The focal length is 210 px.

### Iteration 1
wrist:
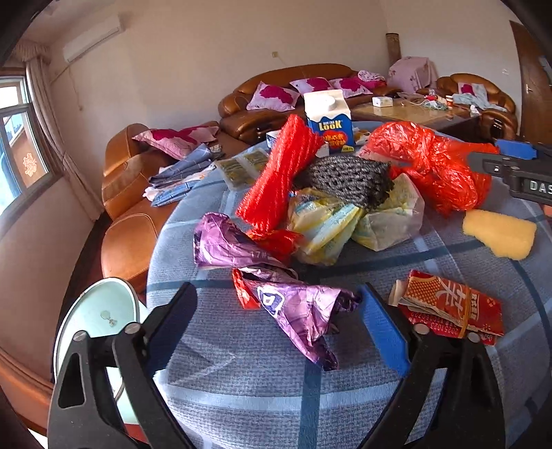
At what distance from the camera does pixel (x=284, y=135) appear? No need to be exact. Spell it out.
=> Seven inches.
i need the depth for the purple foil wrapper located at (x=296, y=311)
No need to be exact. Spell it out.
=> Four inches.
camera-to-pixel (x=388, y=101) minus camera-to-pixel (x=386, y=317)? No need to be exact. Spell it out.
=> Forty-five inches.
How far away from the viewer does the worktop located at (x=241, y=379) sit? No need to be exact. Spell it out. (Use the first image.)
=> Four inches.
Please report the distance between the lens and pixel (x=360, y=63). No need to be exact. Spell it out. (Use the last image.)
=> One hundred inches.

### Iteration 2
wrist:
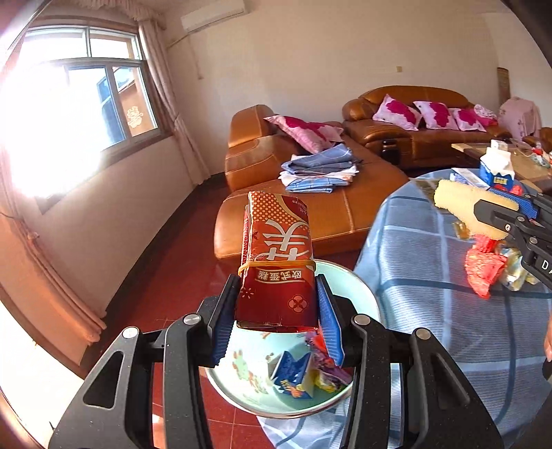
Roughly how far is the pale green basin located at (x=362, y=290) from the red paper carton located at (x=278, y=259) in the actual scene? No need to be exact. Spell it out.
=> Seven inches.
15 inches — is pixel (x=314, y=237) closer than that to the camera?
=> No.
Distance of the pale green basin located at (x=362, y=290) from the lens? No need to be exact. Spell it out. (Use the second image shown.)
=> Ten inches.
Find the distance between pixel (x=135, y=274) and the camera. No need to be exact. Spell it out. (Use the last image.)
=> Fifty-four inches.

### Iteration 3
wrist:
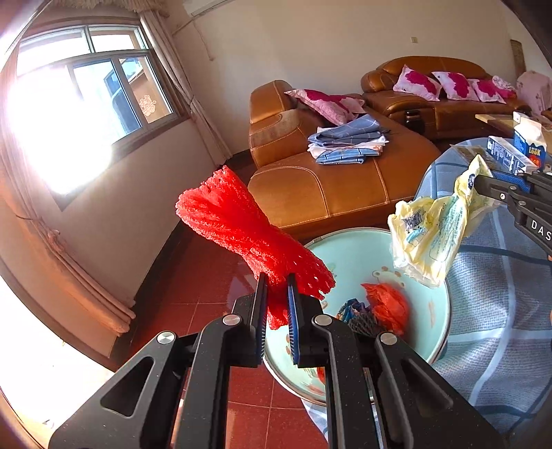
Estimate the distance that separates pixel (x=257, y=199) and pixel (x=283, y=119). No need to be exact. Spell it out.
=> Twenty-two inches.
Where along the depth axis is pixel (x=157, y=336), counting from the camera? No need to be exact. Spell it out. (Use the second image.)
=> Three inches.
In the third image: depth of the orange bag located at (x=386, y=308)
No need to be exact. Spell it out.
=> Ten inches.
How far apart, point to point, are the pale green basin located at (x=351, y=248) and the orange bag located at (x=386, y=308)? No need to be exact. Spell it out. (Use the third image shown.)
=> Four inches.
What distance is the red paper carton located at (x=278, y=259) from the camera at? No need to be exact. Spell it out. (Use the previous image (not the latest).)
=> Five inches.
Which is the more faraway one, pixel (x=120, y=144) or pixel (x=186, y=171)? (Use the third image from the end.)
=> Pixel (x=120, y=144).
